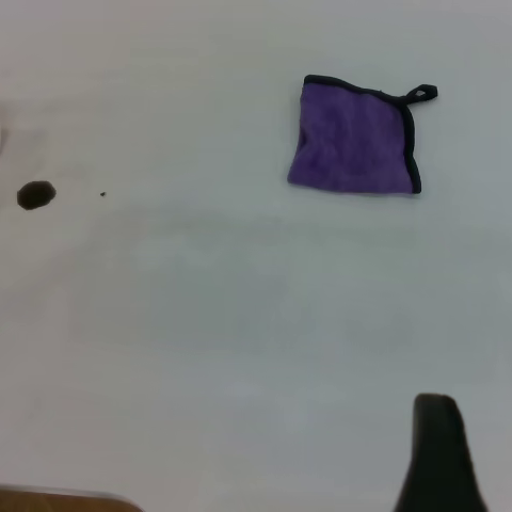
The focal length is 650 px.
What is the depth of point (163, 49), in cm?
64.4
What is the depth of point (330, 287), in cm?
52.3
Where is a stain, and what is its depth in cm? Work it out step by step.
Location: (34, 194)
Endpoints: (17, 200), (53, 188)
Span in the image = √((53 - 17)² + (200 - 188)²) = 38 px
Physical span ≈ 3.1 cm
Depth = focal length × physical span / span in the image = 650 × 3.1 / 38 = 53.0 cm
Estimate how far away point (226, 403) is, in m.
0.47
